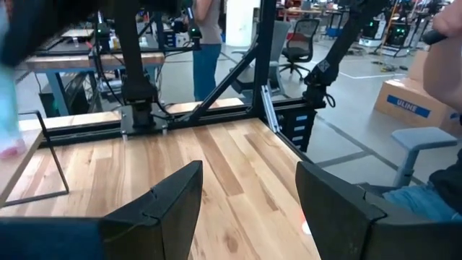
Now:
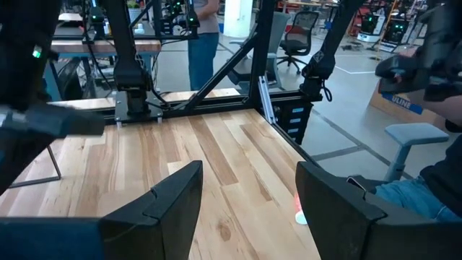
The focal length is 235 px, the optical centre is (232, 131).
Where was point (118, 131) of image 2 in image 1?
[124, 144]
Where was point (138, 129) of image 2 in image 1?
[143, 142]
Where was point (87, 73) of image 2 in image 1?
[93, 86]
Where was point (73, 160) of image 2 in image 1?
[80, 174]
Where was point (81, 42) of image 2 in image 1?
[87, 57]
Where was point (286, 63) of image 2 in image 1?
[288, 70]
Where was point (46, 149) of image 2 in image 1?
[54, 164]
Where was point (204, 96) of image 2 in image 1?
[208, 107]
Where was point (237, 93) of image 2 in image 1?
[241, 103]
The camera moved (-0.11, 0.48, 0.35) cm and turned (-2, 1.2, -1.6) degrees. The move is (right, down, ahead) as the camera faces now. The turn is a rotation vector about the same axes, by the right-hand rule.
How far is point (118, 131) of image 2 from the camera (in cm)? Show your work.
In image 1: (124, 144)
Lens distortion: small
With the camera's turn undone = (124, 144) rotated by (2, -1.2, 1.6) degrees = (118, 133)
Parallax in y = 133 - 131 = 2 px, too small to triangulate
Depth by eye ≈ 62.1 cm
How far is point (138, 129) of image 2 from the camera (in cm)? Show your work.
In image 1: (143, 142)
Lens distortion: small
With the camera's turn undone = (143, 142) rotated by (2, -1.2, 1.6) degrees = (137, 131)
Parallax in y = 131 - 129 = 2 px, too small to triangulate
Depth by eye ≈ 63.6 cm
